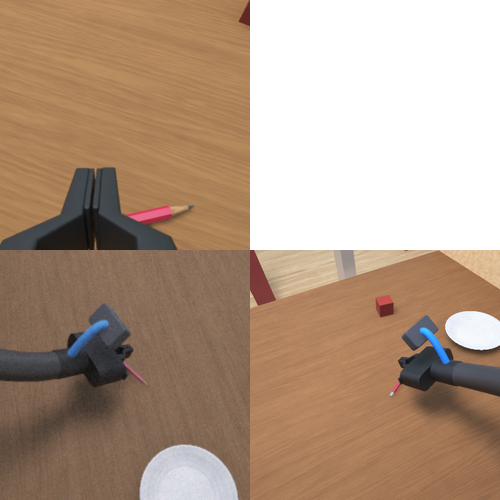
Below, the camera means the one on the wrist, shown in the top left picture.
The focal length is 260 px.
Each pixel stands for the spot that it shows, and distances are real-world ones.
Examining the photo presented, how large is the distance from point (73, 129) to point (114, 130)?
0.033 m

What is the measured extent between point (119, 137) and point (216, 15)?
206 millimetres

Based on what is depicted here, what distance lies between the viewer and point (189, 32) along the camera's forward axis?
0.283 metres

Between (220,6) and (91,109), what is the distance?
0.219 m

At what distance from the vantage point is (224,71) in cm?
25.5

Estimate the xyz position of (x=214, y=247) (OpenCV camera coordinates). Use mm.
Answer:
(58, 80, 167)

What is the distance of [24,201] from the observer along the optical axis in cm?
17.1

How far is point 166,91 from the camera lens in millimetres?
234

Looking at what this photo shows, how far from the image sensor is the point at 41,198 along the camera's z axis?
17.4cm

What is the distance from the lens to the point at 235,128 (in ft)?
0.719

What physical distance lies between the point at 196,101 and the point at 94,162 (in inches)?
4.29

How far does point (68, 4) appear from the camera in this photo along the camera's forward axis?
0.954 ft

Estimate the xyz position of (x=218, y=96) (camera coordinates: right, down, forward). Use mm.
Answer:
(86, -26, 237)

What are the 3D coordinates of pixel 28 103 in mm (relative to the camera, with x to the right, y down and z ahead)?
(-81, -18, 214)

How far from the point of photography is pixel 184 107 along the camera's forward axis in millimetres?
226

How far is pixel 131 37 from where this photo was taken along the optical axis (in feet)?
0.885

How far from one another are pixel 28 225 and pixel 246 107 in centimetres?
20.2
